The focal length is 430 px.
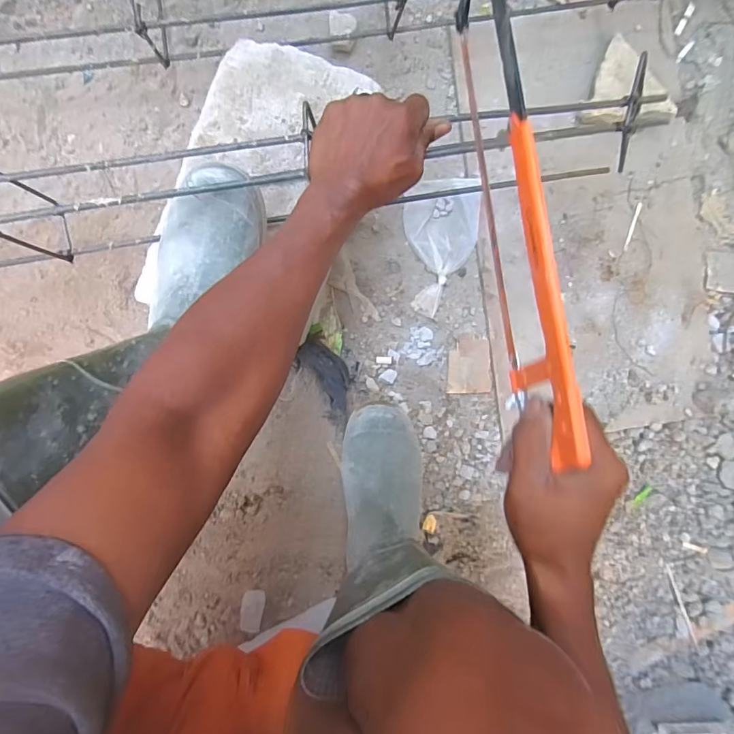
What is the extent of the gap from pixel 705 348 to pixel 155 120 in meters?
0.82

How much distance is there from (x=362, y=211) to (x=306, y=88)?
0.816 feet

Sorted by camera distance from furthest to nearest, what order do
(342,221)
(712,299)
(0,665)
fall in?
(712,299) > (342,221) > (0,665)

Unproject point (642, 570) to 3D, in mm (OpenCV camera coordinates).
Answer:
(400, 295, 626)

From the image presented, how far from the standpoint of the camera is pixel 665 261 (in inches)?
23.74

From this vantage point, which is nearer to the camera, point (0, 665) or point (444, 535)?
point (0, 665)

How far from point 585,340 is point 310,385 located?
1.270 feet

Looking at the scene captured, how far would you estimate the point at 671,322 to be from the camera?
0.61m

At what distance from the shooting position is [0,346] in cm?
54.6

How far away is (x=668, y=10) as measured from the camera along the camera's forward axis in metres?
0.59

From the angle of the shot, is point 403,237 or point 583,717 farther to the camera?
point 403,237

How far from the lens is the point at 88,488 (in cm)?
18.5

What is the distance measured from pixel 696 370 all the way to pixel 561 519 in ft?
1.61

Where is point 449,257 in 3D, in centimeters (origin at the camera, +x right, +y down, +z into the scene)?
(11.5, -15.1, 59.7)

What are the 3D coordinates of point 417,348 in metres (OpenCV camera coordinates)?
(0.070, -0.026, 0.599)

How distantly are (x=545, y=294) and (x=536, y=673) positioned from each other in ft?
0.69

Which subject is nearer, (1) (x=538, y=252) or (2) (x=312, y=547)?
(1) (x=538, y=252)

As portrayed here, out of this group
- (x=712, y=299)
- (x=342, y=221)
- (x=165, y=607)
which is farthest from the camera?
(x=712, y=299)

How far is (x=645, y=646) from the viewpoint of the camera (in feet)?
2.01

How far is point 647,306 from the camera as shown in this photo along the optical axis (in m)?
0.60

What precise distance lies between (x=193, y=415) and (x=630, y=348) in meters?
0.60

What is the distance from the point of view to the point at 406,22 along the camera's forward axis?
0.59 metres

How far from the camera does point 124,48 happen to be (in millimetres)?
563
